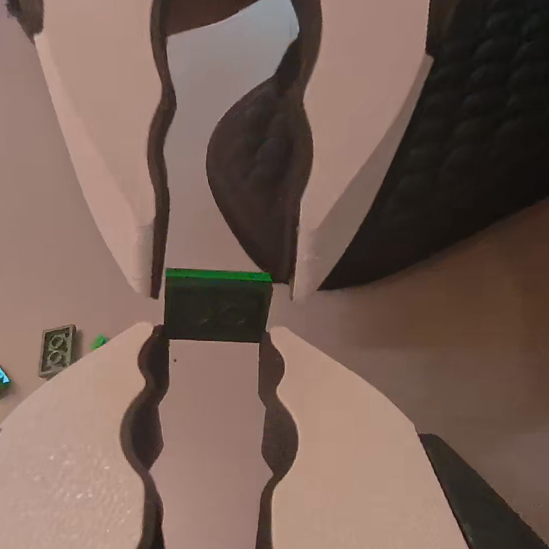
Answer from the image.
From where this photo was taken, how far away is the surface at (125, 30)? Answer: 11.5 centimeters
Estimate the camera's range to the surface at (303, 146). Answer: 12.7 centimeters
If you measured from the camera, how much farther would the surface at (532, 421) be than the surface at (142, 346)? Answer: 7.8 centimeters
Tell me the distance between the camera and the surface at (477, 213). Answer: 23.2 centimeters
